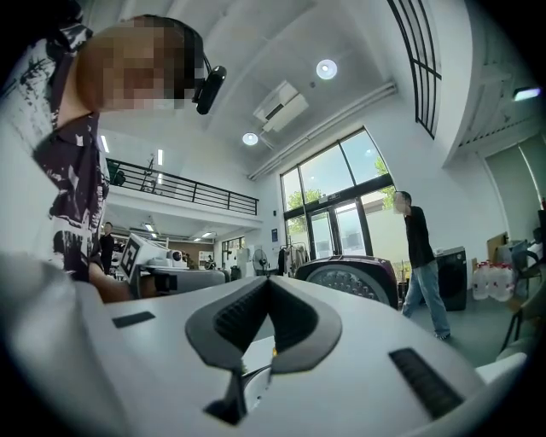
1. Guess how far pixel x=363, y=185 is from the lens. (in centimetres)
280.8 cm
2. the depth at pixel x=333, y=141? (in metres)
3.555 m
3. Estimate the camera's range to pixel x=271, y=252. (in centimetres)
447.3 cm
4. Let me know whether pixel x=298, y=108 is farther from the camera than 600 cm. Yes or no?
No
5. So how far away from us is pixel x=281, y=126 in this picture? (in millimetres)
3744 mm
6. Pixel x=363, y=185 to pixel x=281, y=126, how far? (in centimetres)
306.4 cm
